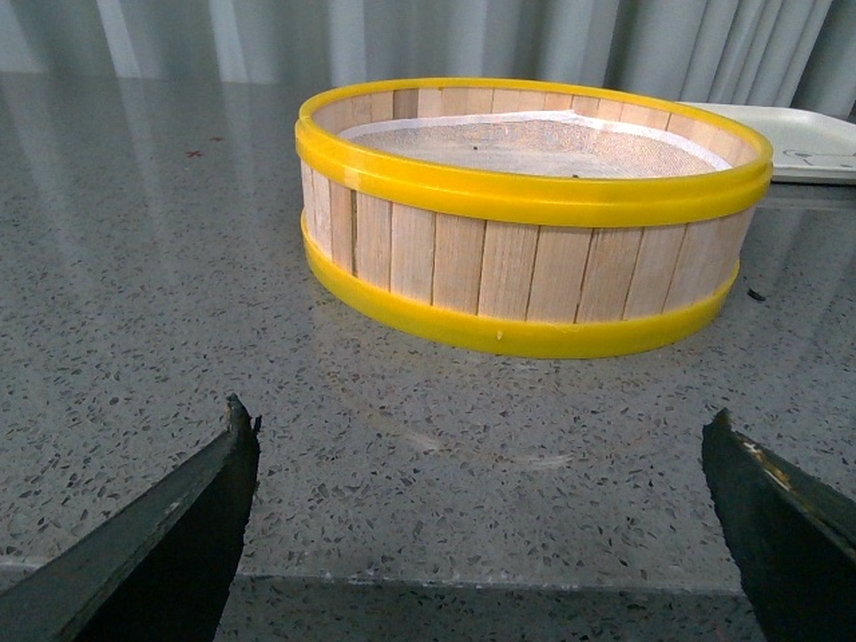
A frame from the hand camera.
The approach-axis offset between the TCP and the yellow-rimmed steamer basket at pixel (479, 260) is 0.09 m.
